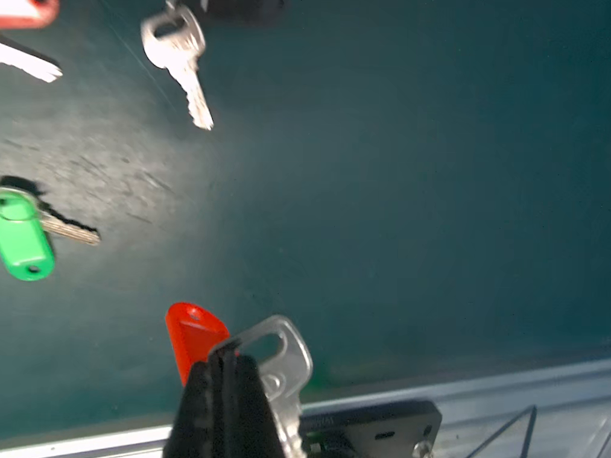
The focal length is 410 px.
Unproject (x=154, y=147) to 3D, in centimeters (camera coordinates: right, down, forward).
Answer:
(-7.1, -3.5, 17.9)

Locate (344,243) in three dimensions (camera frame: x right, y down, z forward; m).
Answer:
(0.020, 0.006, 0.251)

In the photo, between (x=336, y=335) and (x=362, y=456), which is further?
(x=362, y=456)

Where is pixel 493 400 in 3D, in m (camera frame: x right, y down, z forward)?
(0.134, 0.117, 0.374)

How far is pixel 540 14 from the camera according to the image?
0.236m

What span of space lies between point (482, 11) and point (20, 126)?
23.0 cm

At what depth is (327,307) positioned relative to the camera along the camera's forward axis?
0.881ft

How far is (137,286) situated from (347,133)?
0.134m

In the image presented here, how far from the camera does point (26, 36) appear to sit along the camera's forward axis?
0.136 meters

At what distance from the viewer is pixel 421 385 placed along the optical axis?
33.5 centimetres

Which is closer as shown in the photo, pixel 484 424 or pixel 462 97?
pixel 462 97

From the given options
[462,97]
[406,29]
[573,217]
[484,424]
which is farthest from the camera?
[484,424]

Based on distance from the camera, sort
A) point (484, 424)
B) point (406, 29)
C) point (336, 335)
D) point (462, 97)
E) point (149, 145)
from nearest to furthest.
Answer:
point (149, 145) → point (406, 29) → point (462, 97) → point (336, 335) → point (484, 424)

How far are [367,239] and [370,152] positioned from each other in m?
0.051

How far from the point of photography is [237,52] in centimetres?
17.6

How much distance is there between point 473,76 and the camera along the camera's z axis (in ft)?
0.775

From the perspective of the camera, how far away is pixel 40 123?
15.2cm

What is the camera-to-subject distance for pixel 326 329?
0.276 m

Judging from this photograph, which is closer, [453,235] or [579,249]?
[453,235]

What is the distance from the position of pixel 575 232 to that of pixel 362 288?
0.155 meters

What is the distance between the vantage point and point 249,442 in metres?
0.078

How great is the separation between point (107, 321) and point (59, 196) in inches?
2.89
